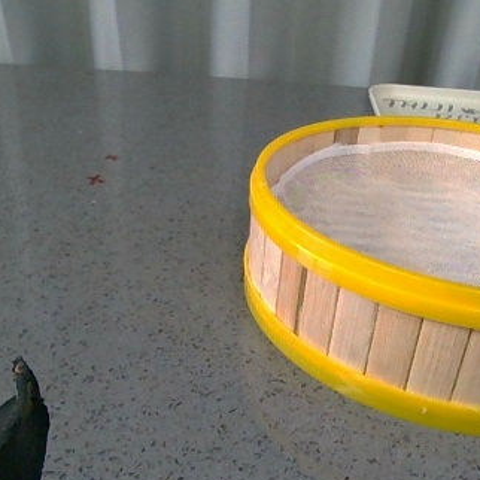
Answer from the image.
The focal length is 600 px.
Question: Operator check: the round yellow-rimmed wooden-slat steamer basket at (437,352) left or right of TCP?
Answer: Right

Question: If the end effector travels 5.8 inches straight along where it's pointed, does it stop short of the round yellow-rimmed wooden-slat steamer basket?
Answer: No

